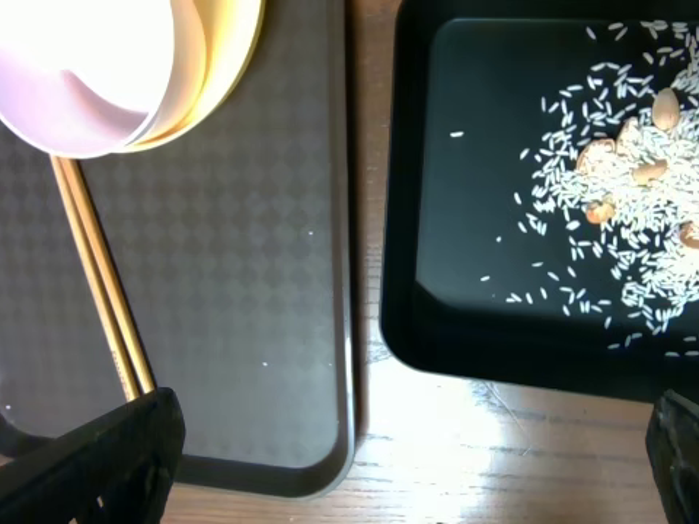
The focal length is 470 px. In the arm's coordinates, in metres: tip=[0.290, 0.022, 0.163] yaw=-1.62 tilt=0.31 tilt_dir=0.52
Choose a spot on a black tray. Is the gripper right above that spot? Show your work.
Black tray: pixel (490, 53)
Spot straight below the gripper: (464, 273)
Offset right in the picture ≈ 0.010 m
Offset up in the picture ≈ 0.115 m
Picture right, in the arm's axes = (cos(yaw), sin(yaw)) = (cos(-1.62), sin(-1.62)) = (-0.049, -0.999)
Picture up, in the arm's axes = (-sin(yaw), cos(yaw)) = (0.999, -0.049)
Move = offset right × picture right + offset up × picture up = 0.010 × (-0.049, -0.999) + 0.115 × (0.999, -0.049) = (0.114, -0.016) m
Goal = tip + move = (0.290, 0.022) + (0.114, -0.016) = (0.404, 0.006) m
Length of the move = √(0.114² + (-0.016)²) = 0.115 m
Lined up (within 0.02 m)? 0.115 ≥ 0.02, so no
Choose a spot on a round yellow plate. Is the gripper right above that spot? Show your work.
Round yellow plate: pixel (230, 37)
Spot straight below the gripper: (464, 273)
Offset right in the picture ≈ -0.121 m
Offset up in the picture ≈ 0.123 m
Picture right, in the arm's axes = (cos(yaw), sin(yaw)) = (cos(-1.62), sin(-1.62)) = (-0.049, -0.999)
Picture up, in the arm's axes = (-sin(yaw), cos(yaw)) = (0.999, -0.049)
Move = offset right × picture right + offset up × picture up = -0.121 × (-0.049, -0.999) + 0.123 × (0.999, -0.049) = (0.129, 0.115) m
Goal = tip + move = (0.290, 0.022) + (0.129, 0.115) = (0.419, 0.137) m
Length of the move = √(0.129² + 0.115²) = 0.173 m
Lined up (within 0.02 m)? 0.173 ≥ 0.02, so no
